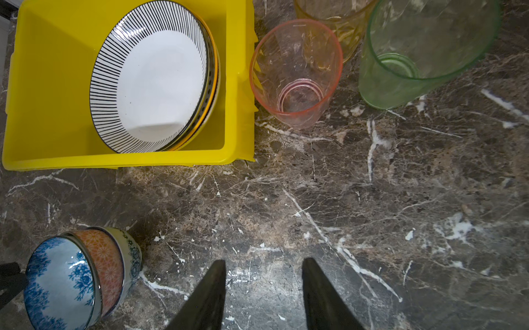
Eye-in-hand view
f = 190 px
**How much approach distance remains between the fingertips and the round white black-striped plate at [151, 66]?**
26.4 cm

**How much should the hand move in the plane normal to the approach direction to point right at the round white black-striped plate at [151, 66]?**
17.3 cm to the left; 8.3 cm up

